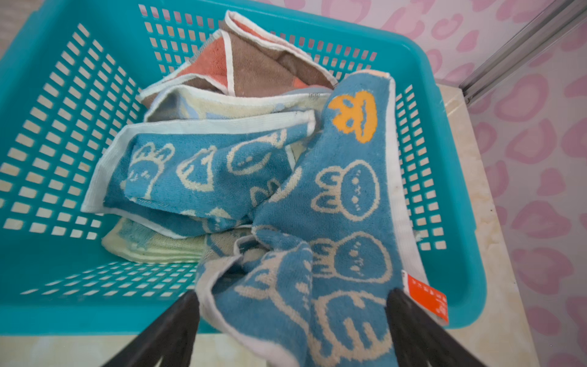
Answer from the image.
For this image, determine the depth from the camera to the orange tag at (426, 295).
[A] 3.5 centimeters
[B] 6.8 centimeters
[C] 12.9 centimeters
[C] 12.9 centimeters
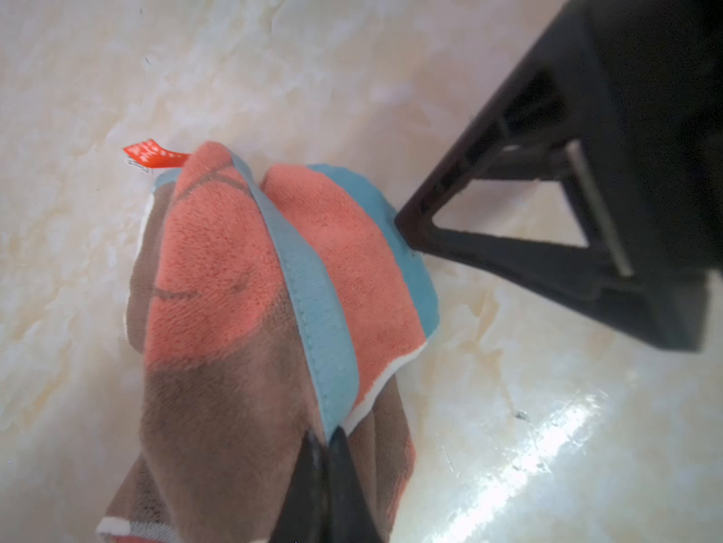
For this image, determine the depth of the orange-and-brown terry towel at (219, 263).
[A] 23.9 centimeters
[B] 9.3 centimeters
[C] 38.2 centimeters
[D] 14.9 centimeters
[B] 9.3 centimeters
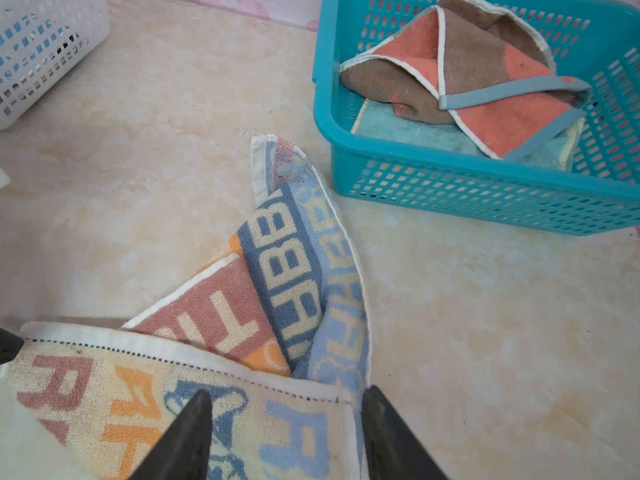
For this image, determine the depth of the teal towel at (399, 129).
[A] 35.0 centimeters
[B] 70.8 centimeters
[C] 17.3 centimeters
[A] 35.0 centimeters
